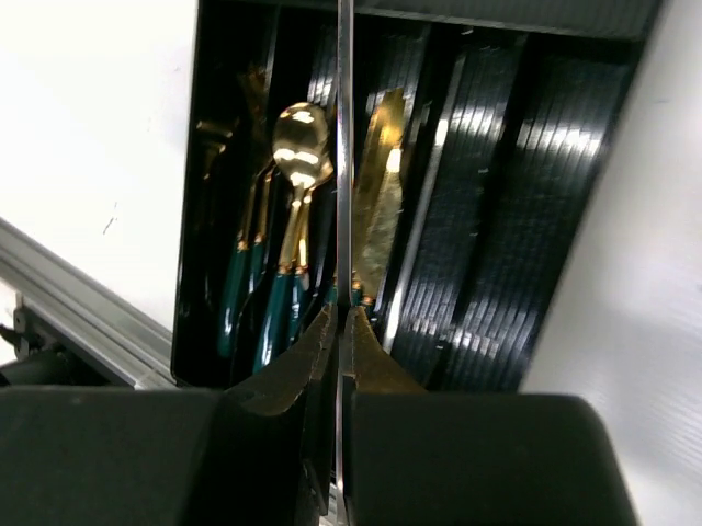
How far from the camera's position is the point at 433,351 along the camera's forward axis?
0.814 feet

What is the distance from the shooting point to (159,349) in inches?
15.27

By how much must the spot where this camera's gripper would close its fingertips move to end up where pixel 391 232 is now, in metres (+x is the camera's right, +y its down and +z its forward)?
(0.023, -0.034, 0.095)

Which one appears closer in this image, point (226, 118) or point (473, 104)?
point (473, 104)

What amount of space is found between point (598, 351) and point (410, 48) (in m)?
0.180

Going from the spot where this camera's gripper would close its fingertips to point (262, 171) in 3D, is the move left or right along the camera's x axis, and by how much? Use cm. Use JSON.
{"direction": "left", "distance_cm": 5.7}

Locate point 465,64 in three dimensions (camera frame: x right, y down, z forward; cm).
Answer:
(5.1, -9.4, 20.6)

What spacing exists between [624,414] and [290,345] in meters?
0.195

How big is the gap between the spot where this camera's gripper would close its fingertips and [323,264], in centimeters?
12.1

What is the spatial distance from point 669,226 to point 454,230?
97 millimetres

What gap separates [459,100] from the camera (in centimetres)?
21.3

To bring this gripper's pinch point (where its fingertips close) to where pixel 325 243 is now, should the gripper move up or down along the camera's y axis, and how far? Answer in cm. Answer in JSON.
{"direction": "up", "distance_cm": 2.9}

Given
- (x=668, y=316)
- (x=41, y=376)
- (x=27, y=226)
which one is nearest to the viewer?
(x=668, y=316)

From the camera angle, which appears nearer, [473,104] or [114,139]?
[473,104]

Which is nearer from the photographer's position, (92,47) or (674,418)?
(674,418)

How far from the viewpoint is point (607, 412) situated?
0.729 feet

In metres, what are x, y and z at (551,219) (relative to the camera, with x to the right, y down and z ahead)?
(0.094, -0.020, 0.212)

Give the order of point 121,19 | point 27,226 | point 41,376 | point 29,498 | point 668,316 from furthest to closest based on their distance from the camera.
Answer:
point 27,226 > point 41,376 > point 121,19 > point 668,316 > point 29,498

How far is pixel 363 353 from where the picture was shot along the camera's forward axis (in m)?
0.097

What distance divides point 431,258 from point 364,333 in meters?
0.134

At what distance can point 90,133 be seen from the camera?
0.374m

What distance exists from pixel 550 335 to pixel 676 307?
5.8 centimetres

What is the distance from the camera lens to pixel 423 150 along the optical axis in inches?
8.95

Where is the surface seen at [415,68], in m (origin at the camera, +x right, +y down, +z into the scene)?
(0.027, -0.096, 0.214)

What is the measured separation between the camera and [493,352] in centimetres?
23.5

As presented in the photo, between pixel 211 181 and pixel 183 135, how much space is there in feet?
0.245

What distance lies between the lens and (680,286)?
0.197 metres
